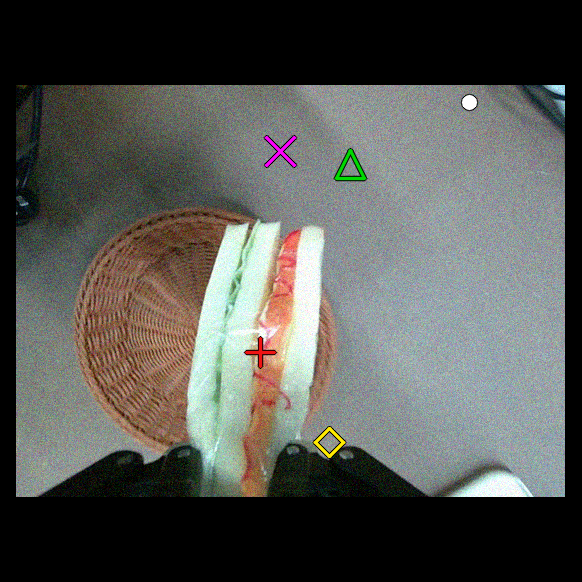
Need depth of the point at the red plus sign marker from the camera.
roughly 117 millimetres
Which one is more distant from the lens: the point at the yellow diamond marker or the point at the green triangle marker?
the point at the yellow diamond marker
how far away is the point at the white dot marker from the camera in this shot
roughly 354 millimetres
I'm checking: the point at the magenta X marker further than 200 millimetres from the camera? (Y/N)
Y
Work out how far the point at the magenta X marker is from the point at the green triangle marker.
roughly 81 millimetres
